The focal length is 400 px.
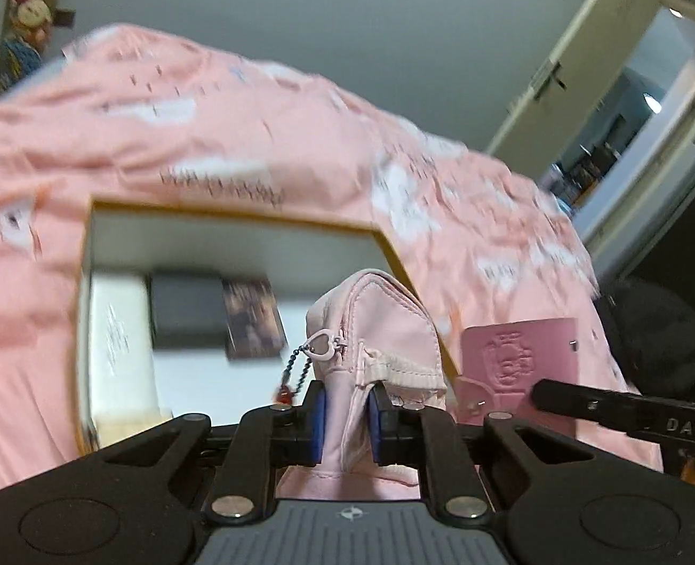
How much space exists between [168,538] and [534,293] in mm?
633

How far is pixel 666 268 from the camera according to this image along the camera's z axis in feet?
5.075

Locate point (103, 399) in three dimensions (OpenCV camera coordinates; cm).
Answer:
(-18.6, 8.8, 25.3)

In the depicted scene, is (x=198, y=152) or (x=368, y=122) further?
(x=368, y=122)

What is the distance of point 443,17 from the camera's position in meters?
1.640

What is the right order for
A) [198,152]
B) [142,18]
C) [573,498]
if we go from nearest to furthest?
1. [573,498]
2. [198,152]
3. [142,18]

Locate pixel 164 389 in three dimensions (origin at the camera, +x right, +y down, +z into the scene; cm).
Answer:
(-16.1, 9.2, 31.3)

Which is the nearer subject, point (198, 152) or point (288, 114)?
point (198, 152)

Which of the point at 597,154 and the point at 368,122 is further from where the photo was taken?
the point at 597,154

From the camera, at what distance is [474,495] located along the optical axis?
6.1 centimetres

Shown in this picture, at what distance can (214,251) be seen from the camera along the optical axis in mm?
373

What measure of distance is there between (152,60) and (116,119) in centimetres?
29.3

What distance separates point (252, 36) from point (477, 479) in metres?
2.026

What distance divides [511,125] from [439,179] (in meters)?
1.281

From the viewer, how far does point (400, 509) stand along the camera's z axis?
0.059 meters

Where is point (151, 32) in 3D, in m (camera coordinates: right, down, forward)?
(-0.501, -0.646, 0.780)

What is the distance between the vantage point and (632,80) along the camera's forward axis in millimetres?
3197

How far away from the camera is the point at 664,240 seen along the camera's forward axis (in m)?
1.592

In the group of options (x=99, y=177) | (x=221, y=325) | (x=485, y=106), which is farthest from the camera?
(x=485, y=106)

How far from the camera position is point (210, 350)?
0.363 meters

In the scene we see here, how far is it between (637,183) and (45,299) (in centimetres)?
359.5

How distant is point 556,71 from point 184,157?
1968 millimetres

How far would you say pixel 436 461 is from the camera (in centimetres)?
7.4
